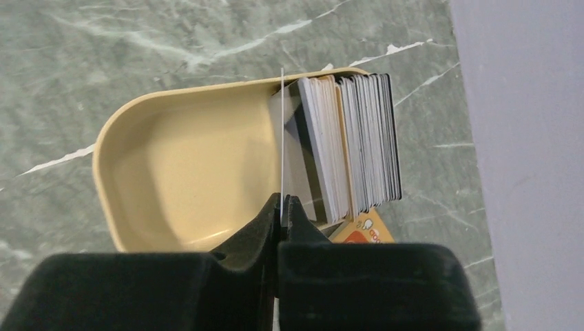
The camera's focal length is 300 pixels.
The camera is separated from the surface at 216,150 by 20.3 cm.
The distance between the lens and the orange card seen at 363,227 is 26.0 cm.
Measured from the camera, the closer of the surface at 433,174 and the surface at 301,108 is the surface at 301,108.
